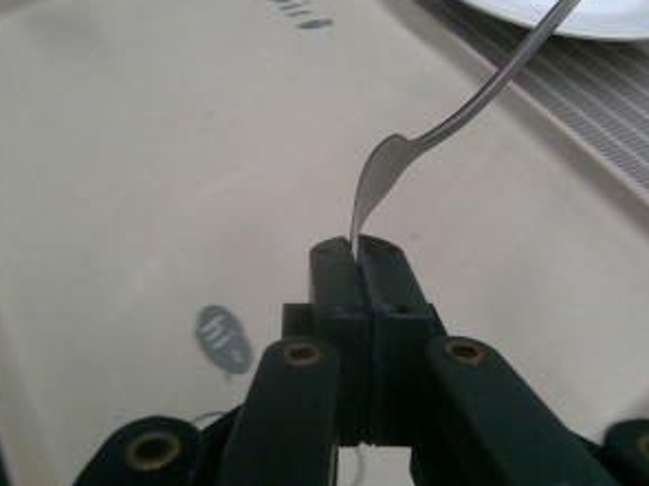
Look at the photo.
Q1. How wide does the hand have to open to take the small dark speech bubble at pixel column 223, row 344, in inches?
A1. 0.7

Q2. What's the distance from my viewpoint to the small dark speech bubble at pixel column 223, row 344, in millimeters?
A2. 193

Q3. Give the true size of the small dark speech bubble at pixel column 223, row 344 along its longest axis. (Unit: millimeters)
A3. 30

